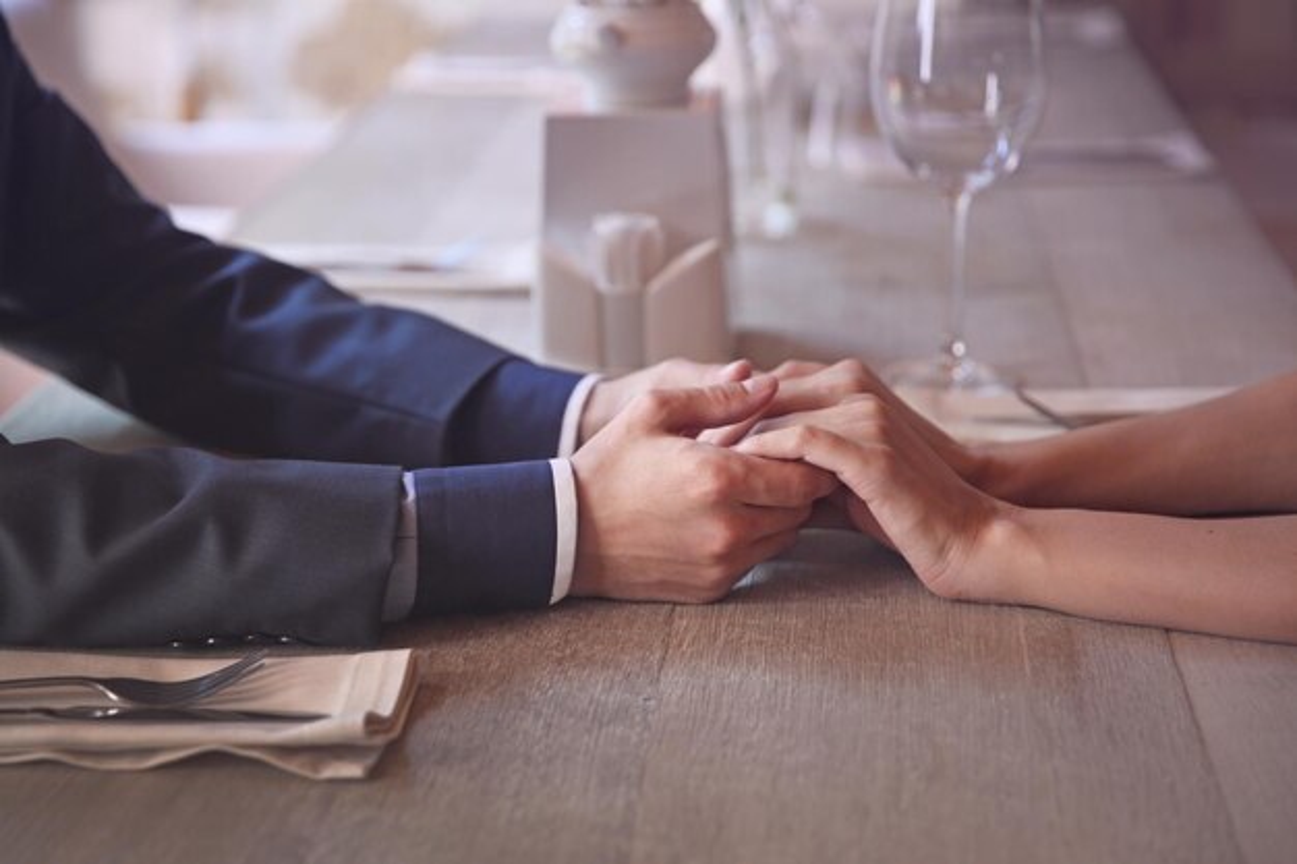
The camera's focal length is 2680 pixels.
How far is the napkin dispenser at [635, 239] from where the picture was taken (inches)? That's 70.6 in.
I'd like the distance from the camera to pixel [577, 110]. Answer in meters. Looks like 1.845 m.
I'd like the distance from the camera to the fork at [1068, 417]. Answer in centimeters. Somewhere near 168.2 cm.
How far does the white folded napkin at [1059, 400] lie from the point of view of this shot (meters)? 1.716 m or so.
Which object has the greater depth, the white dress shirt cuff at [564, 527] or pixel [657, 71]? Pixel [657, 71] is more distant.
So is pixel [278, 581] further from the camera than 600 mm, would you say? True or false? True.
